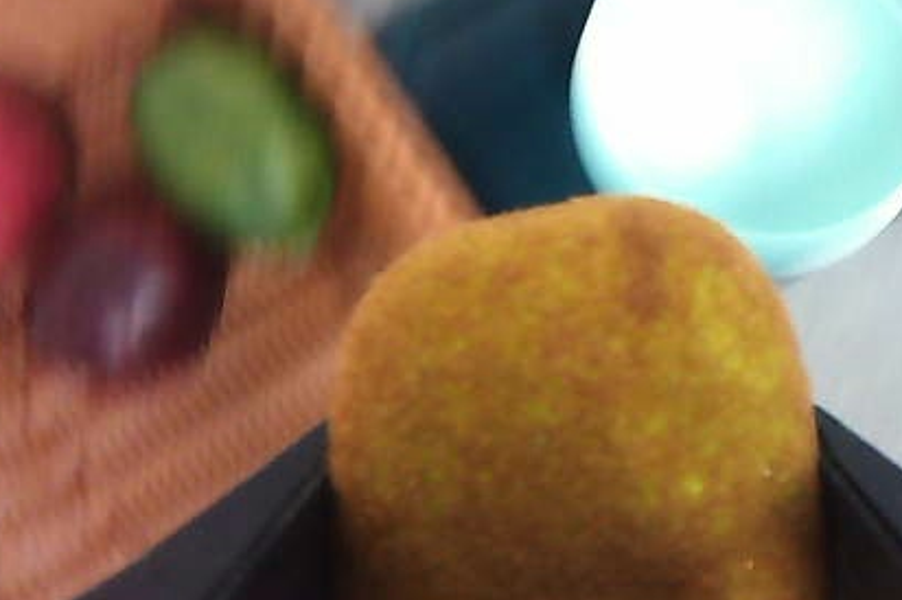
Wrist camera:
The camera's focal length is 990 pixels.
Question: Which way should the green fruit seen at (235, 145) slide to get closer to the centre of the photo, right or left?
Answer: Right.

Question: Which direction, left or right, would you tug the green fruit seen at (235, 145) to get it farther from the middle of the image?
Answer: Left.

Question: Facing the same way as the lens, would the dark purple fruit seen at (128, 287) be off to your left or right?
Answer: Left.

